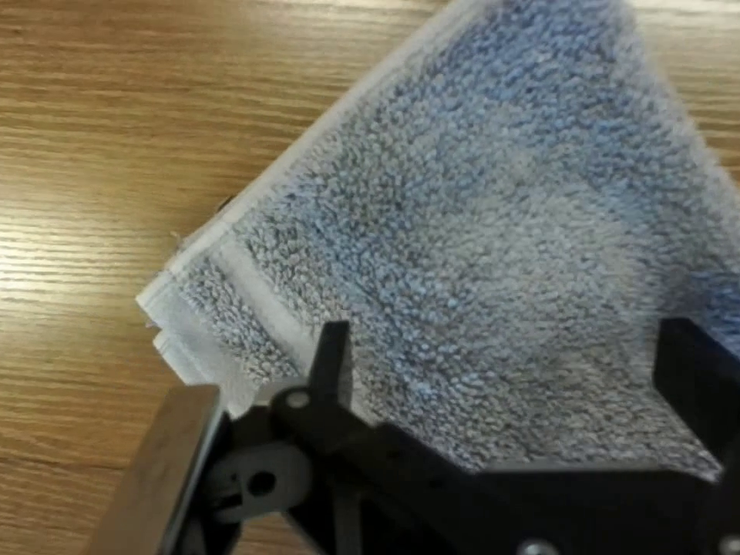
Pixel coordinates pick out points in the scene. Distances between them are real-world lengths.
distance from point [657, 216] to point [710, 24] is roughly 5.0 cm
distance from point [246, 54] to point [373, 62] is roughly 3.9 cm
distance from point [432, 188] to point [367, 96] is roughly 3.1 cm
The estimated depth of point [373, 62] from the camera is 16.3 cm.
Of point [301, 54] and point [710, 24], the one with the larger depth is point [301, 54].
